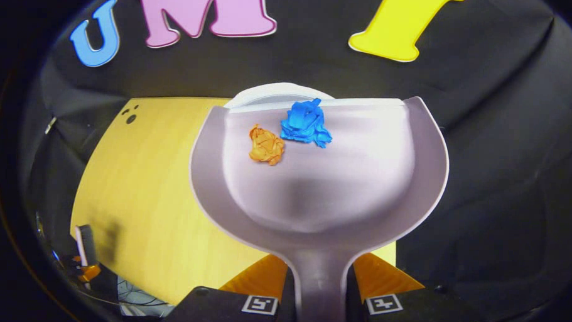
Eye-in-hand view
**Question:** What depth would a depth sensor at the camera report for the orange paper ball @ x=267, y=145?
**Answer:** About 17.6 centimeters.

**Question:** I'd like the distance from the camera to the blue paper ball @ x=306, y=123.
**Answer:** About 17.3 centimeters.

**Question:** So how far away from us is the smooth pale dustpan @ x=319, y=180 in this picture?
**Answer:** About 15.7 centimeters.

**Question:** What is the direct line distance between the orange paper ball @ x=267, y=145 and the blue paper ball @ x=306, y=123?
**Answer:** About 4.1 centimeters.

**Question:** In the actual world, the spot at x=400, y=155 is how far from the smooth pale dustpan @ x=319, y=180?
**Answer:** About 7.2 centimeters.

**Question:** Of the two, the spot at x=284, y=65 and the spot at x=400, y=155, which one is farther back?
**Answer:** The spot at x=284, y=65.

**Question:** Is it the spot at x=375, y=190 or the spot at x=172, y=57 that's closer to the camera?
**Answer:** The spot at x=375, y=190.

